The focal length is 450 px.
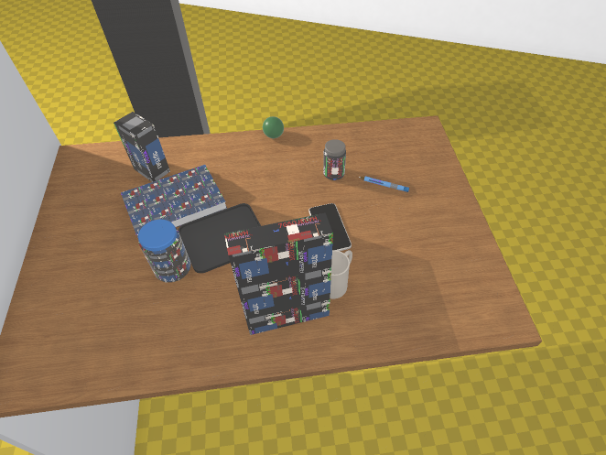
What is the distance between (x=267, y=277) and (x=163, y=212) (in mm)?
491

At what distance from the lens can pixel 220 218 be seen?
48.60 inches

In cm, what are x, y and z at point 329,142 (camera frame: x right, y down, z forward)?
(7.3, -23.7, 126.2)

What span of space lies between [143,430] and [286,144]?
127.0 centimetres

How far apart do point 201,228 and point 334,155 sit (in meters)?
0.410

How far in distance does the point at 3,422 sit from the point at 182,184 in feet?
2.277

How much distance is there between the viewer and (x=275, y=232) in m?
0.803

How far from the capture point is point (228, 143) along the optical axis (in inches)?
56.35

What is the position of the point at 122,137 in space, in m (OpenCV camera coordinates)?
(-0.491, -0.244, 1.261)

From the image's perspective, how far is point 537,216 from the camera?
2432mm

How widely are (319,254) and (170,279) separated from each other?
0.439m

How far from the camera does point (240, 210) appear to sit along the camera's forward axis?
125.1cm

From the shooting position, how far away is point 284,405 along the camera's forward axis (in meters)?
1.833

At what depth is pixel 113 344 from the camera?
101.4 centimetres

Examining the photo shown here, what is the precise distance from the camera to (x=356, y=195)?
1.281 m

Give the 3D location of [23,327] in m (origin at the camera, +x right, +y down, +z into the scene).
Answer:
(-0.635, 0.227, 1.047)

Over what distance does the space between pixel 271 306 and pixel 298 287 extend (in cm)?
7.9

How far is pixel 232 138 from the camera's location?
1445 millimetres
